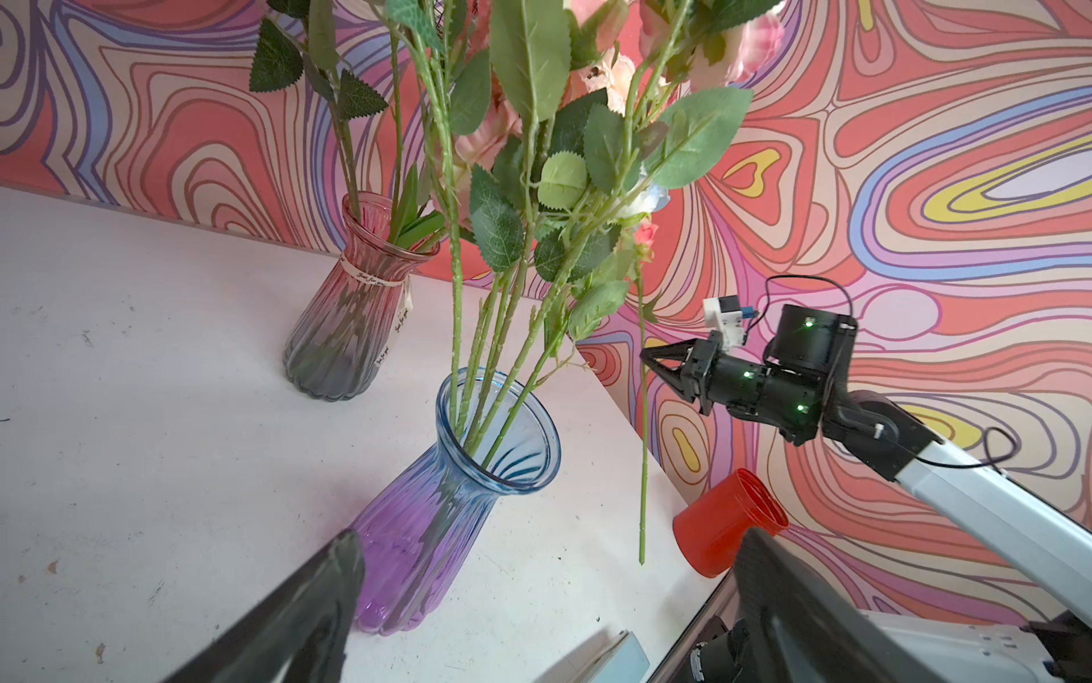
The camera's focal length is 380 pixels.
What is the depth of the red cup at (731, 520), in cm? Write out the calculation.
True size ≈ 17.7 cm
Opposite edges: (684, 556), (770, 492)
Apparent size = √((770 - 684)² + (556 - 492)²) = 107 px
Distance from the camera = focal length × true size / apparent size = 380 × 17.7 / 107 = 62.9 cm
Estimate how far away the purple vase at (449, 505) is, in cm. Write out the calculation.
True size ≈ 19.6 cm
Opposite edges: (368, 632), (502, 424)
Apparent size = √((502 - 368)² + (632 - 424)²) = 247 px
Distance from the camera = focal length × true size / apparent size = 380 × 19.6 / 247 = 30.2 cm
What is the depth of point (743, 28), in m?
0.174
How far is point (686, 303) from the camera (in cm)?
86.0
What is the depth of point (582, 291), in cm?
24.5
